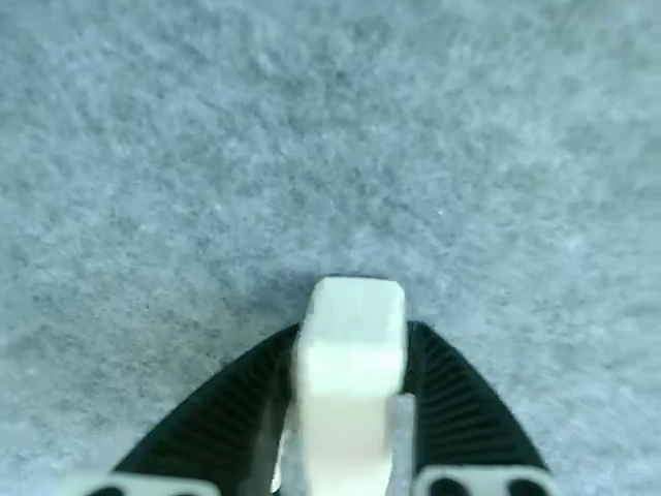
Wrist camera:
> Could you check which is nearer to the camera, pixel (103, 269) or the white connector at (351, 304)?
white connector at (351, 304)
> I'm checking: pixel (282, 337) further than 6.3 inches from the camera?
no
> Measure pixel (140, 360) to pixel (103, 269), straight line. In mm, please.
35
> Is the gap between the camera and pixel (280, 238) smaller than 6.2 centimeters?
no
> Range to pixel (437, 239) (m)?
0.128
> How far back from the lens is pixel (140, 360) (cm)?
15.8
